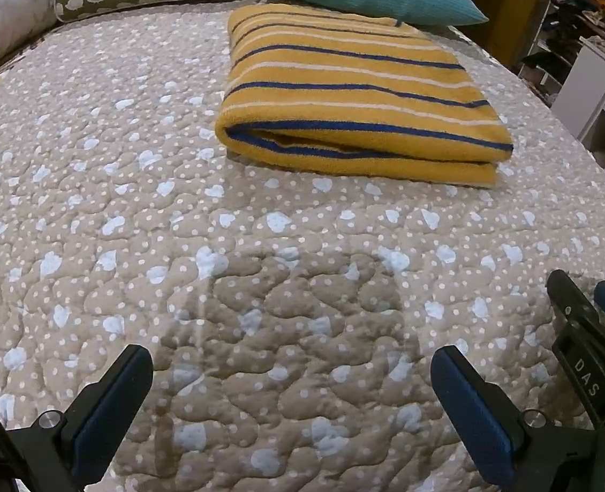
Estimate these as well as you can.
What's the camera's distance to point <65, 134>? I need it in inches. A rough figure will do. 9 inches.
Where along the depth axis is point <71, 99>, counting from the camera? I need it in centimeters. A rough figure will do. 26 centimeters.
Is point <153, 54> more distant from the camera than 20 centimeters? Yep.
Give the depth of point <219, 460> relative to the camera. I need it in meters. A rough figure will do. 0.11 meters.
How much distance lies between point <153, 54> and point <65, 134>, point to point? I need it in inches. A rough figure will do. 7 inches.
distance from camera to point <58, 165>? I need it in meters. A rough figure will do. 0.20 meters.
